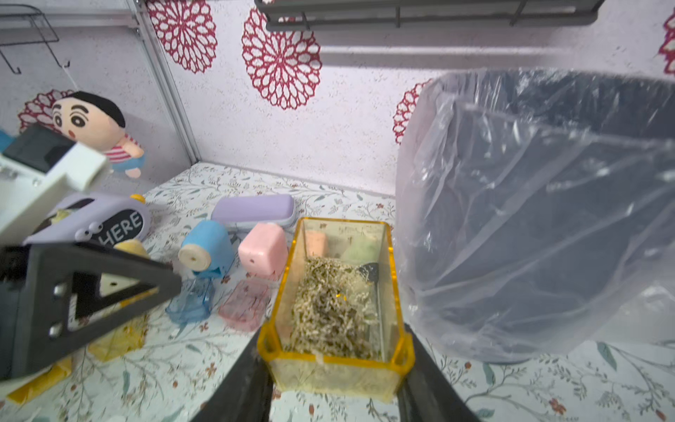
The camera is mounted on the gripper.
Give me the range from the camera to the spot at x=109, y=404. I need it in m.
About 0.283 m.
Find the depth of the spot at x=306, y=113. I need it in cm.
About 60.2 cm.
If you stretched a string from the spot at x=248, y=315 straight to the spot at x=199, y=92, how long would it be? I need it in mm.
About 621 mm.
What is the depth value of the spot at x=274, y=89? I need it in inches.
About 23.6 in.
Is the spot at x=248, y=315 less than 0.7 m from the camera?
Yes.
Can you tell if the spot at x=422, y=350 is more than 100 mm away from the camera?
No.
